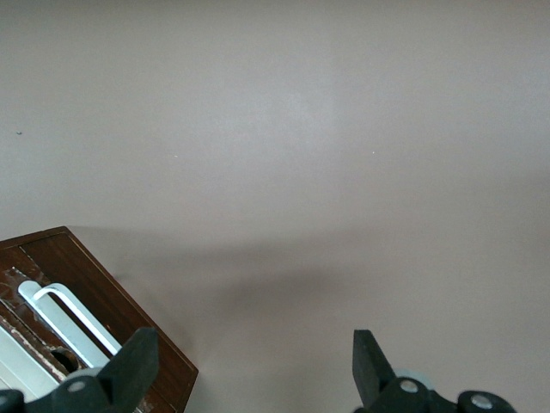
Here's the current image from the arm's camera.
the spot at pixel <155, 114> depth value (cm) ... 55
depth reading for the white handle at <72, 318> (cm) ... 44
